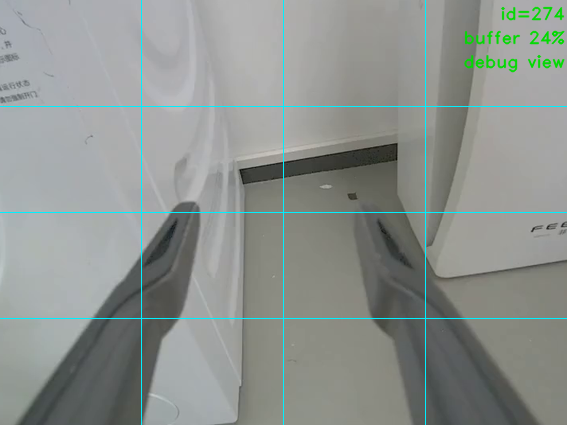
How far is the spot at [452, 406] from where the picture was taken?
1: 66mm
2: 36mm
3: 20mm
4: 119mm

1

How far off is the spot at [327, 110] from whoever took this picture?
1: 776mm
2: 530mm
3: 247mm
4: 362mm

1

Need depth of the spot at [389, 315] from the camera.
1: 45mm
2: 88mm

2

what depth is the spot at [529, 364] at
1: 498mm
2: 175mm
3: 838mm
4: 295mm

1

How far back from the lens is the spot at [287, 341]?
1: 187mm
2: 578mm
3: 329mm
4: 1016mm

2

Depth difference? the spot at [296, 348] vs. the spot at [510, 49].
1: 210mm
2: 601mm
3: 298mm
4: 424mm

1

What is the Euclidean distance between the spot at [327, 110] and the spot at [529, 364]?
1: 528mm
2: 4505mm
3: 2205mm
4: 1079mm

1

